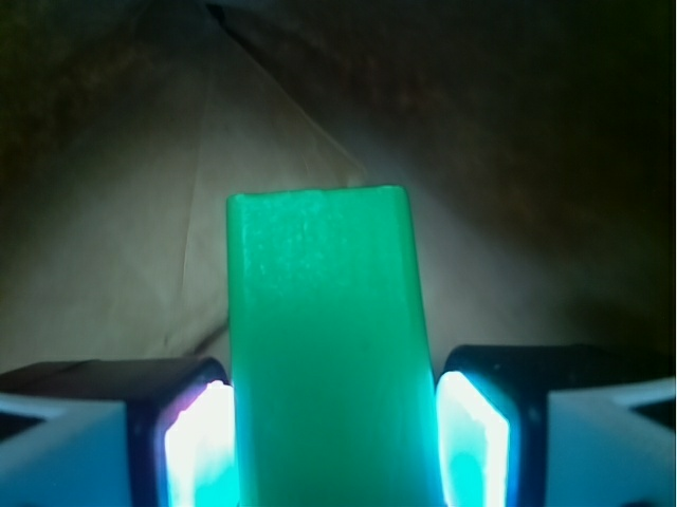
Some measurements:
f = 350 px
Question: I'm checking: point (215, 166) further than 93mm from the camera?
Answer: yes

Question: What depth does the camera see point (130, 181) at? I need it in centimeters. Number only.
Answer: 11.7

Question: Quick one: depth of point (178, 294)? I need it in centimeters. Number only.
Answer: 11.0

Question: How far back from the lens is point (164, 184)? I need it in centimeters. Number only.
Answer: 11.8

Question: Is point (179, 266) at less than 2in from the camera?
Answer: no

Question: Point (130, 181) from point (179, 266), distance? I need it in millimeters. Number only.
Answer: 35

